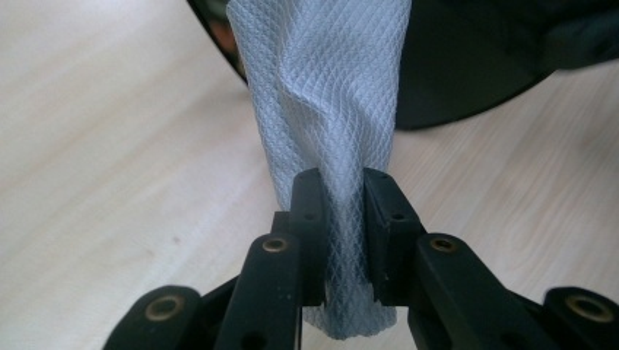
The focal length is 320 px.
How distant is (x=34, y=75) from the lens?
0.196m

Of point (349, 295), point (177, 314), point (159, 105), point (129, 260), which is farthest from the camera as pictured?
point (159, 105)

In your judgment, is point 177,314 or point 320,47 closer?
point 177,314

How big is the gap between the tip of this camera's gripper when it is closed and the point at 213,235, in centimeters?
9.9

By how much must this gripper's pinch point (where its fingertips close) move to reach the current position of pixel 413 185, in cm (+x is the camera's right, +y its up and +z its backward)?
(5.8, 0.0, -9.3)

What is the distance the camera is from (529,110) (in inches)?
9.28

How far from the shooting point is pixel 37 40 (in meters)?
0.203

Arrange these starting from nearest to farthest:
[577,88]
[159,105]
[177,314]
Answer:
[177,314] < [159,105] < [577,88]

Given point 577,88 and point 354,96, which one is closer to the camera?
point 354,96

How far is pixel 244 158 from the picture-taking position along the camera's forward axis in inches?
7.79

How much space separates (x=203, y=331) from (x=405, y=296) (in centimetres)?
4.7

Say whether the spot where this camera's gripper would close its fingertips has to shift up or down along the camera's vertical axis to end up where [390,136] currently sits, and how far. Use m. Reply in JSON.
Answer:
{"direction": "up", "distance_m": 0.020}

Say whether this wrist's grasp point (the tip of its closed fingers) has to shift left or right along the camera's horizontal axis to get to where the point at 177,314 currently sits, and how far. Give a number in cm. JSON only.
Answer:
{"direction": "left", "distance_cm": 3.3}

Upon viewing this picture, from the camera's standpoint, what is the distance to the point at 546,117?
23.6cm

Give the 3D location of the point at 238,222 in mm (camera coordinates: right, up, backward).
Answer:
(-42, -28, -187)

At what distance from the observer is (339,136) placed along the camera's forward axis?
88mm

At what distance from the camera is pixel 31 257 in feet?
0.552

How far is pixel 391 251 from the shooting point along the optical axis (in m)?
0.074

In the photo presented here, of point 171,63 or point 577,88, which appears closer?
point 171,63

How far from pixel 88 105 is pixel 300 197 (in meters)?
0.182

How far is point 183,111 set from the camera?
201 mm

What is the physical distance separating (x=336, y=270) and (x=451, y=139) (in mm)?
167

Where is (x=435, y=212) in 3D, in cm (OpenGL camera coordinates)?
(8.1, -2.4, -20.3)

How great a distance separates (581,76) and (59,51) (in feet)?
1.253

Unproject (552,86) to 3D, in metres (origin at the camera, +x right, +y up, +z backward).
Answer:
(0.189, 0.069, -0.245)

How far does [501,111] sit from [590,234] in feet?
0.333

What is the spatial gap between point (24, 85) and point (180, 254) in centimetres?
14.4
